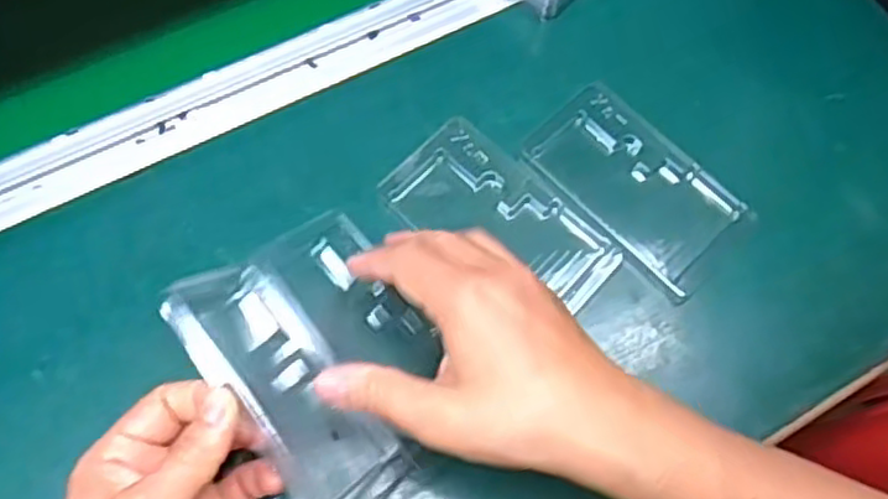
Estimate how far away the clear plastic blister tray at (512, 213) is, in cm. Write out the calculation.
Edges: (409, 153), (594, 297)
Physical size ≈ 13.0 cm
Apparent size = √((594 - 409)² + (297 - 153)²) = 234 px
Focal length ≈ 800 px
Distance from the camera = focal length · physical size / apparent size = 800 · 13.0 / 234 = 44.4 cm
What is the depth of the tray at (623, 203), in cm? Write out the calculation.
Edges: (557, 112), (707, 250)
Physical size ≈ 11.8 cm
Apparent size = √((707 - 557)² + (250 - 112)²) = 204 px
Distance from the camera = focal length · physical size / apparent size = 800 · 11.8 / 204 = 46.3 cm
